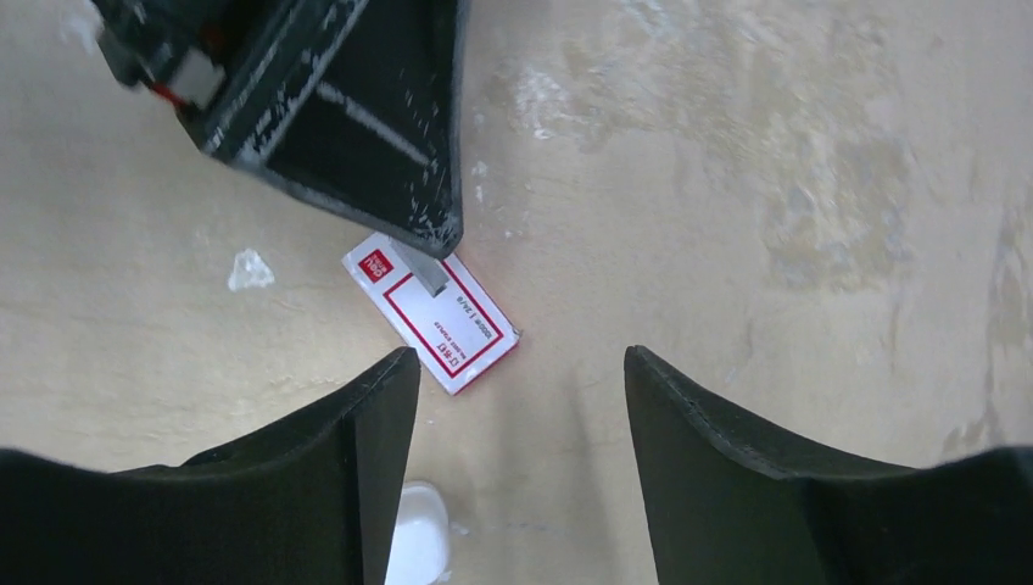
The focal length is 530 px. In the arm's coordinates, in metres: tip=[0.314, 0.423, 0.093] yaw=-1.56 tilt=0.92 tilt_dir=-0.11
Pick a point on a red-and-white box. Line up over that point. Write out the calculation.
Red-and-white box: pixel (461, 334)
Spot straight below the gripper: (497, 341)
Error right in the picture ≈ -0.014 m
Error up in the picture ≈ 0.002 m
Picture right, in the arm's axes = (cos(yaw), sin(yaw)) = (cos(-1.56), sin(-1.56)) = (0.011, -1.000)
Picture up, in the arm's axes = (-sin(yaw), cos(yaw)) = (1.000, 0.011)
Move = error right × picture right + error up × picture up = -0.014 × (0.011, -1.000) + 0.002 × (1.000, 0.011) = (0.002, 0.014) m
Target = tip + move = (0.314, 0.423) + (0.002, 0.014) = (0.316, 0.437) m
Length of the move = √(0.002² + 0.014²) = 0.014 m
Lined up already (within 0.02 m)? 0.014 < 0.02, so yes
